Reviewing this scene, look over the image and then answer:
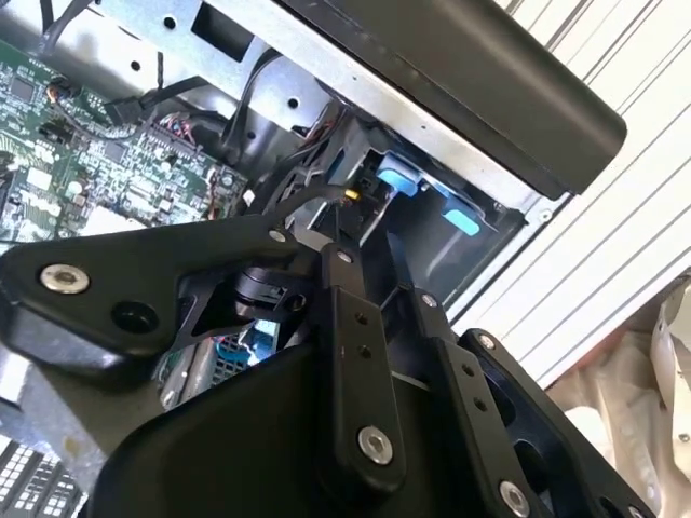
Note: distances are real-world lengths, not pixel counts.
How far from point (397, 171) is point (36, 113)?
0.246 metres

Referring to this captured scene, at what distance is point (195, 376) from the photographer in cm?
26.4

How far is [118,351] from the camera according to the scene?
0.062 m

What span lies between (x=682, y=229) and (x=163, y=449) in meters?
0.456

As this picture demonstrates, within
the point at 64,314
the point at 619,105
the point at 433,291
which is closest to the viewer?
the point at 64,314

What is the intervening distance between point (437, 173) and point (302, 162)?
8.0cm

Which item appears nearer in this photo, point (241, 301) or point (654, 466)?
point (241, 301)

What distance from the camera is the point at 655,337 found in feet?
2.391

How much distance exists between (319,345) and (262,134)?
24.1cm

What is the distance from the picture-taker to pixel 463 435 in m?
0.074

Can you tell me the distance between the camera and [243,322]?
0.103 m

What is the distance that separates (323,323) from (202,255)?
0.095 ft

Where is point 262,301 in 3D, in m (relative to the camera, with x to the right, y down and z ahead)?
(-0.020, 0.011, 0.105)

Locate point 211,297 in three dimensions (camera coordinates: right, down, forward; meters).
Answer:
(-0.031, 0.009, 0.100)

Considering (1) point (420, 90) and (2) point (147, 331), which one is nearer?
(2) point (147, 331)

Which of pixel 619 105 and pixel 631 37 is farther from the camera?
pixel 619 105

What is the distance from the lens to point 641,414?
623 millimetres

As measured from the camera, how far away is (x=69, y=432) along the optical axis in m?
0.061

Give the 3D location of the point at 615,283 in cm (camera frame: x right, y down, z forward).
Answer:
(25.7, 2.4, 40.0)

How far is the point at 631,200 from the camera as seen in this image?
355 millimetres

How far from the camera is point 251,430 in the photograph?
65 mm

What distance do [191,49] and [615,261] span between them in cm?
38.5

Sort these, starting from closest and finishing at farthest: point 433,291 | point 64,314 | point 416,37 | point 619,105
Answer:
point 64,314 → point 416,37 → point 433,291 → point 619,105
